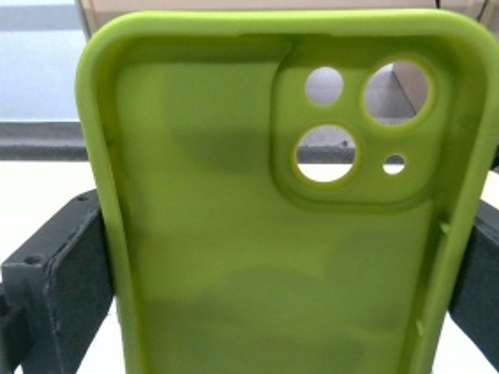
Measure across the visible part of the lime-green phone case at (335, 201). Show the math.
Real size: about 7.2 cm
Endpoints: (101, 201), (478, 201)
Apparent size = 478 - 101 = 377 px
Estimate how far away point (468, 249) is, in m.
0.077
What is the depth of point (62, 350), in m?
0.064
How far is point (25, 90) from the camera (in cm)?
136.2
